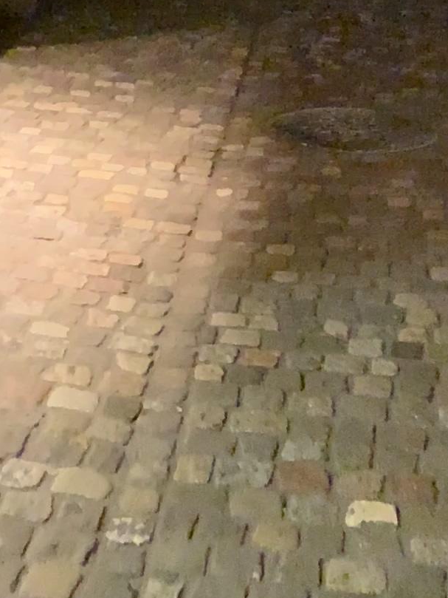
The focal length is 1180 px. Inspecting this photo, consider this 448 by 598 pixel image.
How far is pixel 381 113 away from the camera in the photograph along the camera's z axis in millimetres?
4776

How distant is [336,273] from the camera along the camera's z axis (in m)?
3.26

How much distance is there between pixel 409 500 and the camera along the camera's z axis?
222 cm

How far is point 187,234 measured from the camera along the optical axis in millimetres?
3459

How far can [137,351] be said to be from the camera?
108 inches

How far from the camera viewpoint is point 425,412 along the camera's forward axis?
8.36 feet

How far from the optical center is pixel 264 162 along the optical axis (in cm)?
414

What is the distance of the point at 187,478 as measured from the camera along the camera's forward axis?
7.45 feet

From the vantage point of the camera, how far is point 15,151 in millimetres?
3986
